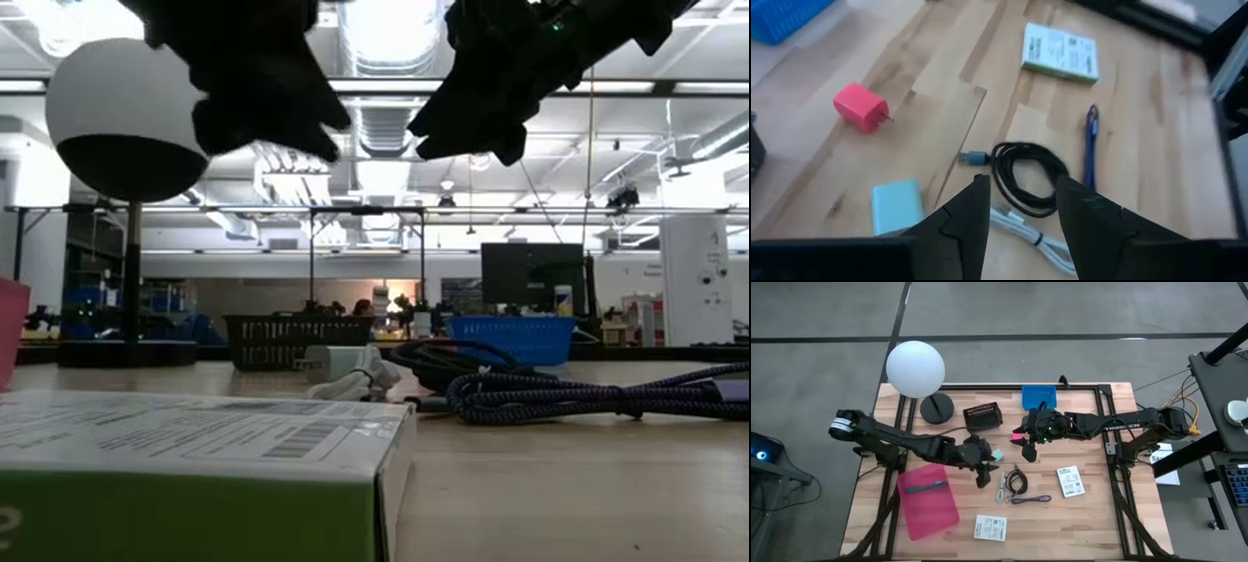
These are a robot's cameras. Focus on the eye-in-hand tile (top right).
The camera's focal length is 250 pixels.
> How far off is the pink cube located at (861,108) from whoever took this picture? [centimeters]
24.7 cm.
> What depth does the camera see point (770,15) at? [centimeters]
26.9 cm.
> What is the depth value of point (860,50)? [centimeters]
31.8 cm.
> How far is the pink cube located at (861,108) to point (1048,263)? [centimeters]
24.1 cm.
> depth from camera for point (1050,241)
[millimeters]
246 mm.
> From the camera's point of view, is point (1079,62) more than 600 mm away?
No.
